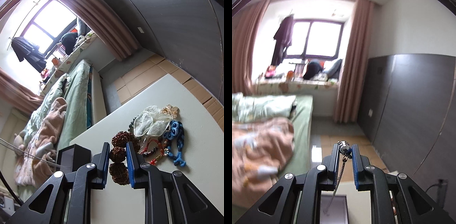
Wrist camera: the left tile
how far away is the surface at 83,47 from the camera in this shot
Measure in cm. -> 135.3 centimetres
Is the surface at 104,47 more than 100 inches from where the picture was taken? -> no
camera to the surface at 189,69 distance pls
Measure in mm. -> 623 millimetres
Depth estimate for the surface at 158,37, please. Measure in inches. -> 28.4 inches
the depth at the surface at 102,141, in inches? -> 11.4 inches
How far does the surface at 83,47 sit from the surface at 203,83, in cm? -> 156.4 centimetres
